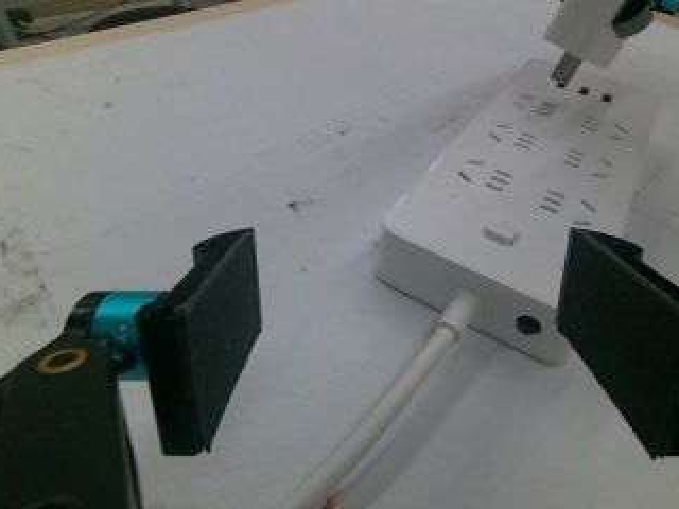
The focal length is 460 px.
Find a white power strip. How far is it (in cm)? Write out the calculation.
Pixel: (533, 177)
Edge pixels: (439, 159), (615, 234)
Apparent size = sqrt((615 - 439)^2 + (234 - 159)^2) = 191 px
Physical size ≈ 8.2 cm
Depth = focal length * physical size / apparent size = 460 * 8.2 / 191 = 19.7 cm
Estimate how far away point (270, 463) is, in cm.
14.4
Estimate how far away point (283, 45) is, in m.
0.37
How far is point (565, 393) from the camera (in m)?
0.17
